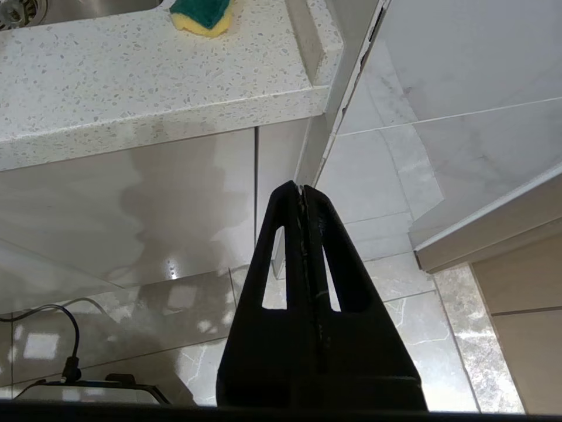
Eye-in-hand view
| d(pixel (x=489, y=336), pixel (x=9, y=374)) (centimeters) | 124.2 |
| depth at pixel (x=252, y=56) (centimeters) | 28.3 |
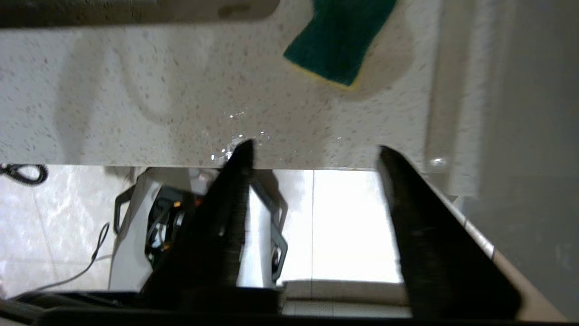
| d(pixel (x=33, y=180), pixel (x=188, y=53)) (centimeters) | 141.2 |
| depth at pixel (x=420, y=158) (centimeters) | 19.7 |
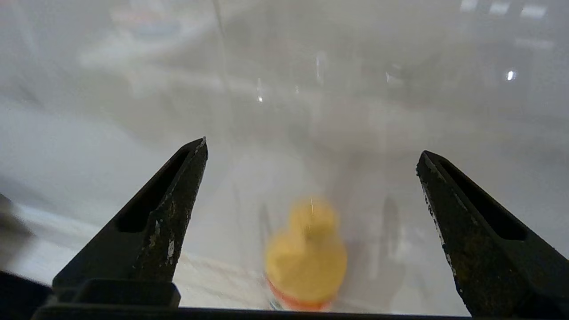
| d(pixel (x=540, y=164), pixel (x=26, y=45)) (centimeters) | 40.3 |
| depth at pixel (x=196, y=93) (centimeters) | 24.7 |
